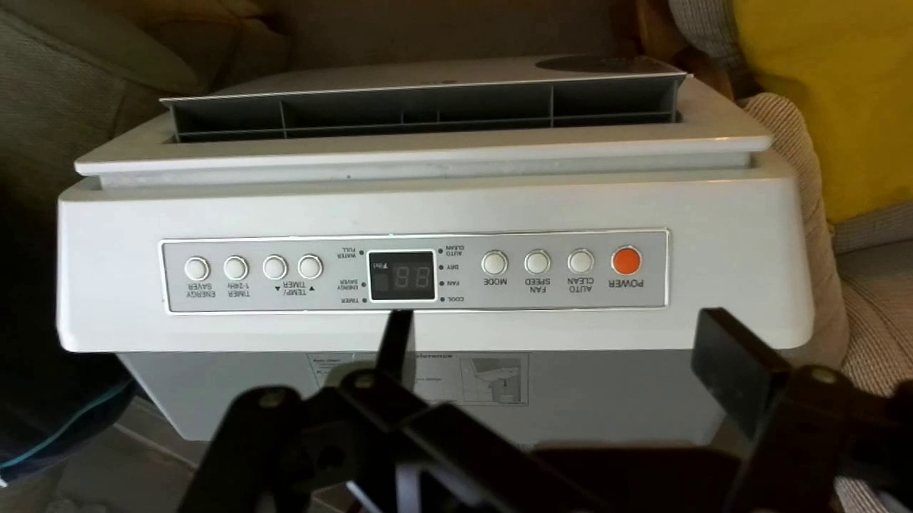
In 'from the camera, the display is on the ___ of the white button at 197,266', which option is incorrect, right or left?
left
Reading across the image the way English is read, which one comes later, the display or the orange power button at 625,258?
the orange power button
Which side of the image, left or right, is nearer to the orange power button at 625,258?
right
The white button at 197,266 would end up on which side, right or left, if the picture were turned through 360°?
left
